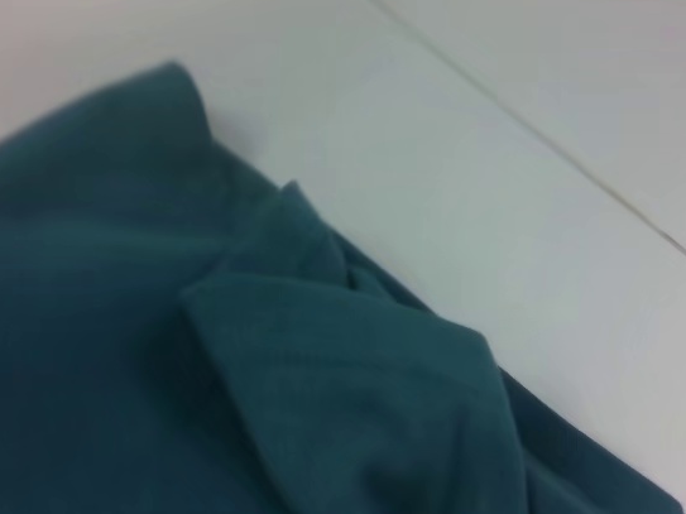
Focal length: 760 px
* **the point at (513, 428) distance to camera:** 0.249 metres.
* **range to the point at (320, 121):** 0.310 metres.
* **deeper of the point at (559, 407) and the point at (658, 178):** The point at (658, 178).
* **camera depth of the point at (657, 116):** 0.362 metres.
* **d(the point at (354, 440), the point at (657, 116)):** 0.227 metres.
